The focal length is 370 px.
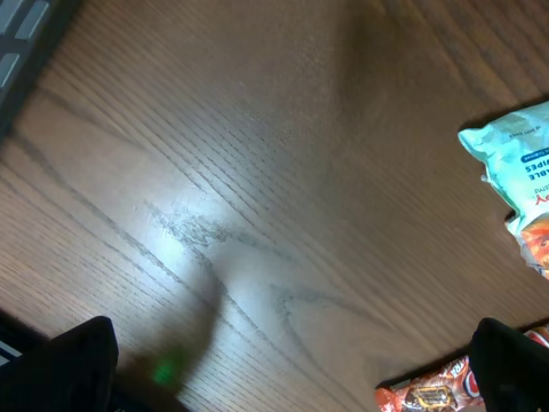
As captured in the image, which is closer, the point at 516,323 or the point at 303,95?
the point at 303,95

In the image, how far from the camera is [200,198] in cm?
29.7

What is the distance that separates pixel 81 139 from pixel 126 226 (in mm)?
75

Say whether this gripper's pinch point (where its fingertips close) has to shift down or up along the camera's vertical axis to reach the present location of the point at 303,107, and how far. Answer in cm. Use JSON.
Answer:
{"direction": "up", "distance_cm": 10.6}

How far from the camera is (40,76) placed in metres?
0.281

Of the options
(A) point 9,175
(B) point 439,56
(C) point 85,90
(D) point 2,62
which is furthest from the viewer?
(A) point 9,175

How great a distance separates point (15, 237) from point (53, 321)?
0.081 metres

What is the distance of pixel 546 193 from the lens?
9.19 inches

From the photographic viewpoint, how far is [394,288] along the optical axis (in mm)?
306

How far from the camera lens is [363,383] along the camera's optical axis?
33.3cm

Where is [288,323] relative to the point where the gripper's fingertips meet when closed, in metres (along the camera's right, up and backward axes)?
(0.009, -0.068, -0.227)

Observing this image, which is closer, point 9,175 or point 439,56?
point 439,56

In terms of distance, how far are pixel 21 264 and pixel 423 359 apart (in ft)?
1.180

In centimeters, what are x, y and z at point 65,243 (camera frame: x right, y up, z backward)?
(-17.4, -3.1, -31.7)

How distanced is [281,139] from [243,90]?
4.5 centimetres

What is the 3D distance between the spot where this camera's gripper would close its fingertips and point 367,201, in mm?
208

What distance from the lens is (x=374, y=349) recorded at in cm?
32.3

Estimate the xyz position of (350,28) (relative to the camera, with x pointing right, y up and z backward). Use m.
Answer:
(0.053, 0.124, -0.256)

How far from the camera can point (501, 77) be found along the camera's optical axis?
0.256 m

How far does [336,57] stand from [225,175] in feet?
0.391

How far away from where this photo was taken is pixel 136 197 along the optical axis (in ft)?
0.987

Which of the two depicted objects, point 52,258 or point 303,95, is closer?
point 303,95

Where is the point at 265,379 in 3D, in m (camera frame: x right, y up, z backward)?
(-0.008, -0.159, -0.340)

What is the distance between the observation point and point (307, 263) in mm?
305

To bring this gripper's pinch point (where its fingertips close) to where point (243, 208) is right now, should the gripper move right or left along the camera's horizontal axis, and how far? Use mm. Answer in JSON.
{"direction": "left", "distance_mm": 29}

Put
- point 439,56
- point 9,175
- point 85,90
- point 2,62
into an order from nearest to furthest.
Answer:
point 2,62
point 439,56
point 85,90
point 9,175

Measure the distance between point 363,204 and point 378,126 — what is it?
0.060 meters
